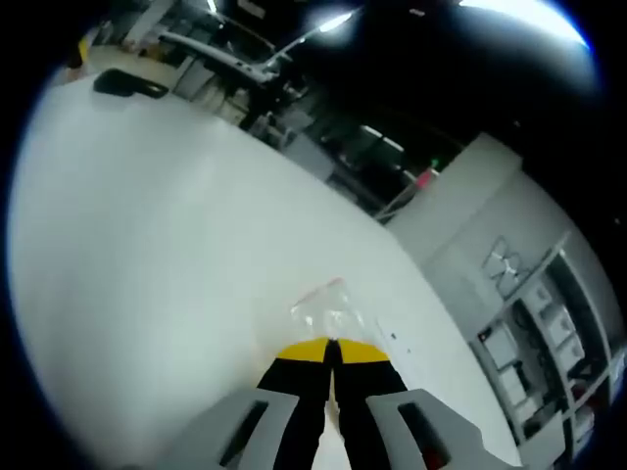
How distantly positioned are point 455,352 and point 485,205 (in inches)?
105.01

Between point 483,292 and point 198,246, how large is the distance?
3083 millimetres

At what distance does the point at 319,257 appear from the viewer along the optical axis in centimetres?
27.5

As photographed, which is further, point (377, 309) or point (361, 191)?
point (361, 191)

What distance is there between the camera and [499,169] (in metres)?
2.067

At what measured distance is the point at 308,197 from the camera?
0.429m

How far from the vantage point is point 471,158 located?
2.318 metres

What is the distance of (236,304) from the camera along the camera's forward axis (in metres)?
0.131

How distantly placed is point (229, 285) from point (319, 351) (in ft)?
0.274

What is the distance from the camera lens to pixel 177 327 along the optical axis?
0.282 feet

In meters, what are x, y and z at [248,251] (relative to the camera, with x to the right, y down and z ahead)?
(-0.073, 0.007, 0.180)

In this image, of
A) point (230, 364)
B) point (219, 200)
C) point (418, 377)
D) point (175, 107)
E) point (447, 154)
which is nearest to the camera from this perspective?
point (230, 364)

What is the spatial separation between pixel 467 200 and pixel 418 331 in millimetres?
2780

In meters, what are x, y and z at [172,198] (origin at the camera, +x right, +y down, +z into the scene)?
(-0.138, -0.040, 0.144)

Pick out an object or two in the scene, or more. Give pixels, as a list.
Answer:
- small clear resealable bag [331,315]
- white table [147,255]

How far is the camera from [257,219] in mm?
228

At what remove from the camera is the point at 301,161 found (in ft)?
7.748
